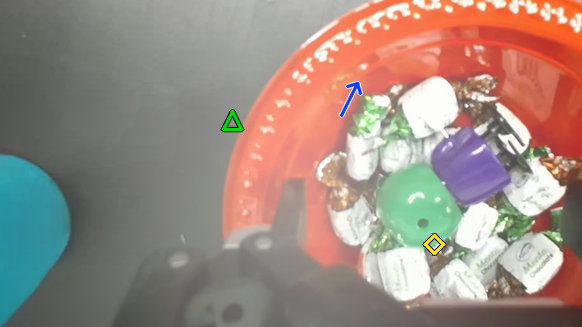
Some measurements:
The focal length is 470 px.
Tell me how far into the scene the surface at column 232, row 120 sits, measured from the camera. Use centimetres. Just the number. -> 22.0
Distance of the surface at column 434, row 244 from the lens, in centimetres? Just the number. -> 18.3
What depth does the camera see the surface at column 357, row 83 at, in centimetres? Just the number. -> 17.9
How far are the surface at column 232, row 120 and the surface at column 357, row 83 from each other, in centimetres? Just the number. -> 6.7
